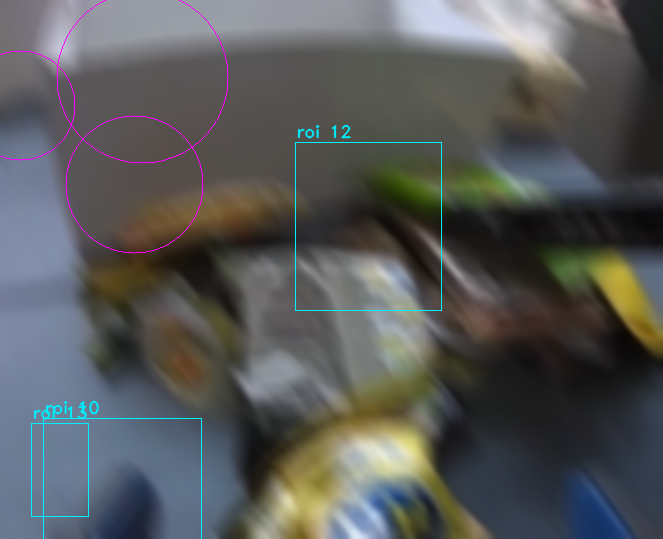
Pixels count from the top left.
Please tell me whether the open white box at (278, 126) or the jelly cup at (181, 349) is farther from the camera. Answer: the open white box
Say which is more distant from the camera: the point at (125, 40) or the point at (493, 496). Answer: the point at (125, 40)
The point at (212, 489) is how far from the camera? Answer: 18.6 cm
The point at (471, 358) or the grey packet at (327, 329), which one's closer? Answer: the grey packet at (327, 329)
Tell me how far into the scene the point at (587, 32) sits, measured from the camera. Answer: 56.3 cm
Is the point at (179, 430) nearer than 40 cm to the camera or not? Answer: yes
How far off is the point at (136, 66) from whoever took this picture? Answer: 21.3 cm
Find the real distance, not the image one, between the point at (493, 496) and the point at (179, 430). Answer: 14.3 cm
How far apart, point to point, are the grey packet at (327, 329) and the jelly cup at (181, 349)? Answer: 6.3 cm
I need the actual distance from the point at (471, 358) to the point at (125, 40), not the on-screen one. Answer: 37.2 cm
